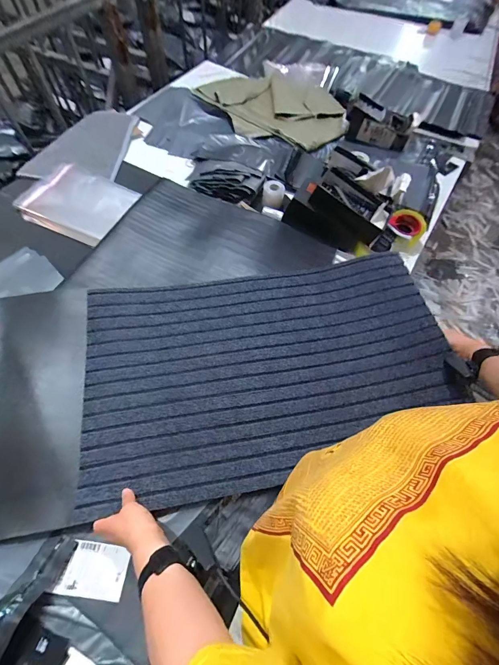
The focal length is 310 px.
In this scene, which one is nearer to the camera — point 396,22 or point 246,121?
point 246,121

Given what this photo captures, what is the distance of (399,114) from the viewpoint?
3.697 feet

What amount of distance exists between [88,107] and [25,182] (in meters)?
1.624

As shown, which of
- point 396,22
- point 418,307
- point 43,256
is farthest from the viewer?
point 396,22

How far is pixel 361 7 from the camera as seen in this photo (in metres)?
1.492

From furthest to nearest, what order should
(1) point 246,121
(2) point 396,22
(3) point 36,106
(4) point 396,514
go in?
(3) point 36,106 > (2) point 396,22 > (1) point 246,121 > (4) point 396,514

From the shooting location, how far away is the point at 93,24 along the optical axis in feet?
5.300

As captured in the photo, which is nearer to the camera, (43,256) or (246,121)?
(43,256)

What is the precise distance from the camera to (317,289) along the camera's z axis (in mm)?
800

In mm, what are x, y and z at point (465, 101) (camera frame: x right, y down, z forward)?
(797, -851, 1144)

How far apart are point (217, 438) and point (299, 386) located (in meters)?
0.212

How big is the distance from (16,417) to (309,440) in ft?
1.950

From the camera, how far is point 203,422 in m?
0.640

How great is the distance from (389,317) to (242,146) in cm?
80.6

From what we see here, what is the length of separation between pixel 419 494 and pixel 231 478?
435mm

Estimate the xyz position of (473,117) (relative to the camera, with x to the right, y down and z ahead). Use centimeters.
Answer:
(85.2, -82.1, 118.2)

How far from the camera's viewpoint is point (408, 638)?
0.488 feet

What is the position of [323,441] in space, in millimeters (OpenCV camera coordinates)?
(153, 226, 643)

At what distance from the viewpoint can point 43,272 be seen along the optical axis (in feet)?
2.749

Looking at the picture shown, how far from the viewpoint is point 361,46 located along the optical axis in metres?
1.549

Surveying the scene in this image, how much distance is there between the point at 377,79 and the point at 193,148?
79.6 cm

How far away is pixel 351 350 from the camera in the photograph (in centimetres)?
72.3

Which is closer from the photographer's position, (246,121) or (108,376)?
(108,376)
